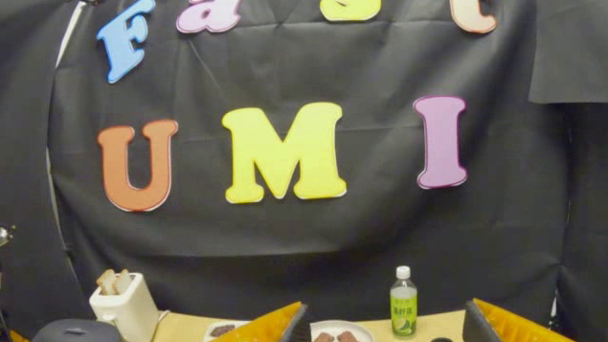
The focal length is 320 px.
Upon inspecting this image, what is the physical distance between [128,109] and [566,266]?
155.0cm

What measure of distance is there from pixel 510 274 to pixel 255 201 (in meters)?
0.866

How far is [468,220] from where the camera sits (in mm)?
833

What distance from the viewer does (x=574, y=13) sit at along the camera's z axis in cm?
53.5

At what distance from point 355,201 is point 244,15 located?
77.6 cm

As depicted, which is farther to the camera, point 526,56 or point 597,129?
point 526,56

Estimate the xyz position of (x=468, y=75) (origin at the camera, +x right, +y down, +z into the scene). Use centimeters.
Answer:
(50.5, -36.1, 84.0)

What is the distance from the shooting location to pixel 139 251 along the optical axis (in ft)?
2.828

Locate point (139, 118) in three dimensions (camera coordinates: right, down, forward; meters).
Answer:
(-0.533, -0.189, 0.859)

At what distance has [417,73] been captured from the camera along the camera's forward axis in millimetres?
874

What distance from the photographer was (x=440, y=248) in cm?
84.2

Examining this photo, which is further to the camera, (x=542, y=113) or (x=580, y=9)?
(x=542, y=113)

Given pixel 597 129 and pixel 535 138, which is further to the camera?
pixel 535 138

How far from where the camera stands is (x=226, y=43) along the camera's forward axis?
2.932ft

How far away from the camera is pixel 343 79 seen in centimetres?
89.9

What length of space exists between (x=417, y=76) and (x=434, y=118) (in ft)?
0.540

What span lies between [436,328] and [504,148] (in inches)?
25.68

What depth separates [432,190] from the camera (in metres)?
0.852

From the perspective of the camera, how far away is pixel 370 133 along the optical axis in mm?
883

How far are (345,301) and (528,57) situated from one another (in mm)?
1150

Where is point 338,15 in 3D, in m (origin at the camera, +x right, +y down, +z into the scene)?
(0.080, -0.582, 0.898)
